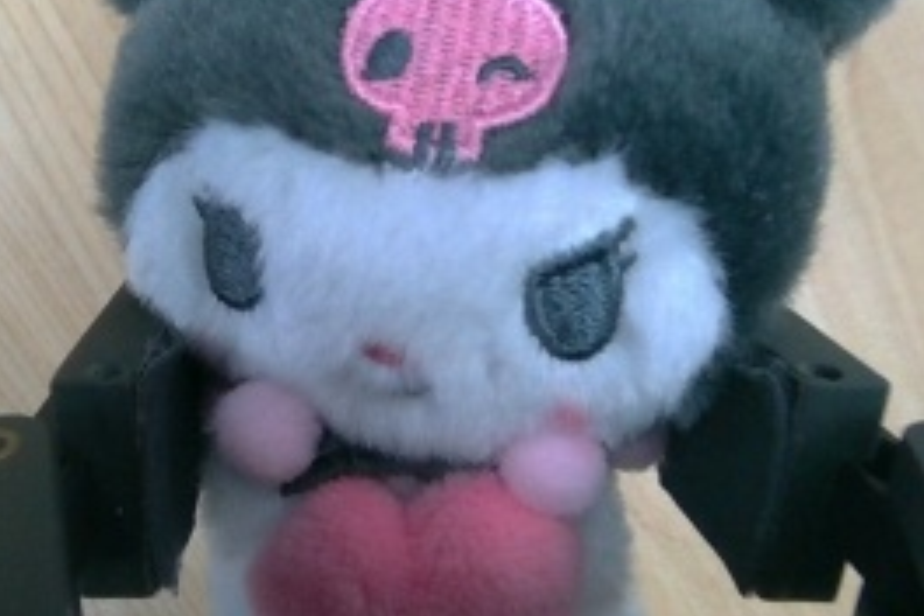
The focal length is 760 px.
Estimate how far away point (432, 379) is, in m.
0.073
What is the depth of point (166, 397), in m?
0.077
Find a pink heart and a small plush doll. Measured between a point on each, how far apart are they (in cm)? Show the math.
Pink heart: at (418, 586), depth ≈ 7.0 cm
Small plush doll: at (467, 138), depth ≈ 6.4 cm
Difference across the image ≈ 4.1 cm
Depth difference = 7.0 - 6.4 = 0.6 cm
Total distance = sqrt(difference across the image^2 + depth difference^2) = sqrt(4.1^2 + 0.6^2) = 4.1 cm
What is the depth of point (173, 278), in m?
0.077
